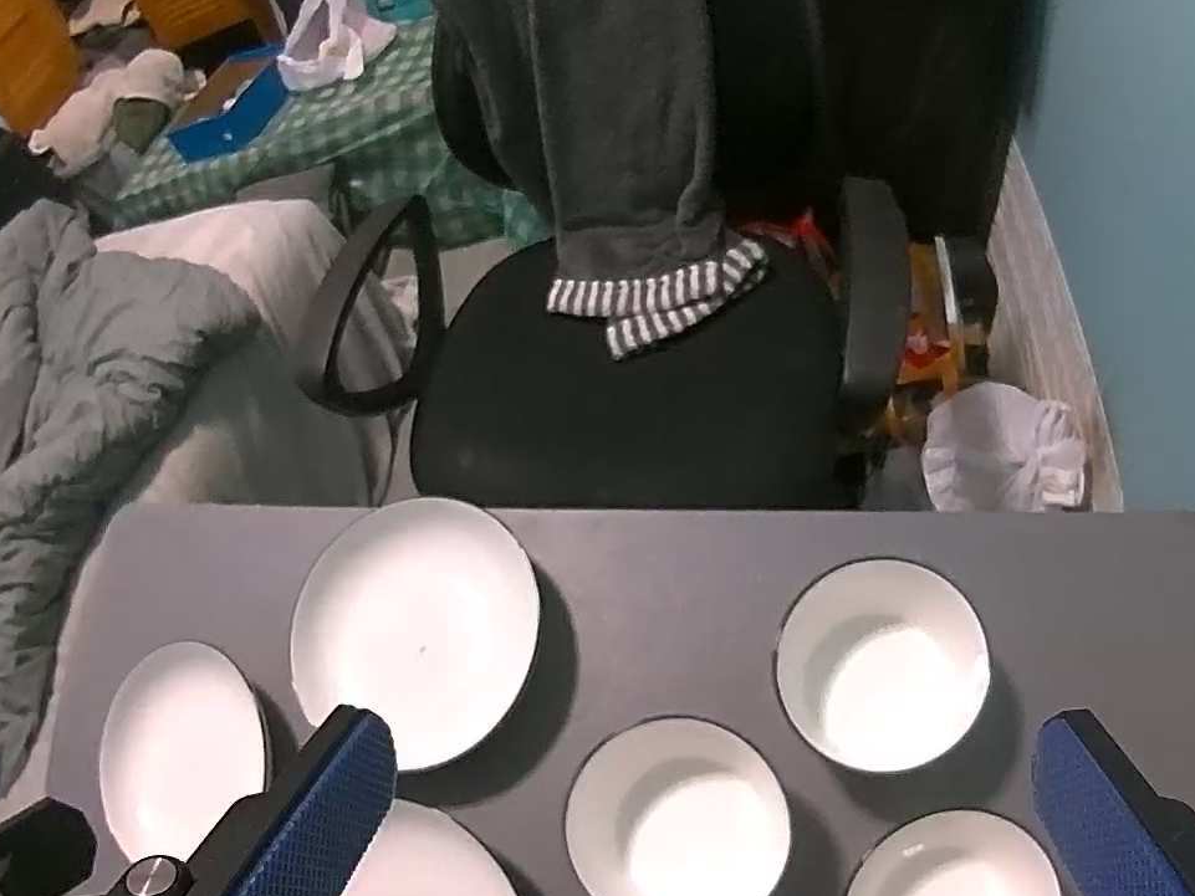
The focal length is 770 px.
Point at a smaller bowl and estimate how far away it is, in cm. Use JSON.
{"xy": [881, 660], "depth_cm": 42.0}
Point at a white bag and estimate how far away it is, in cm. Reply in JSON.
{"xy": [335, 37], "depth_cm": 138.5}
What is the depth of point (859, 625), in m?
0.423
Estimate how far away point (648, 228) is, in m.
0.855
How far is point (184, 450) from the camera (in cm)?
89.3
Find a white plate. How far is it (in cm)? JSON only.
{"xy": [418, 609], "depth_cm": 45.7}
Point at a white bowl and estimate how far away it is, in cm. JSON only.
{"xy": [673, 812], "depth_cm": 39.2}
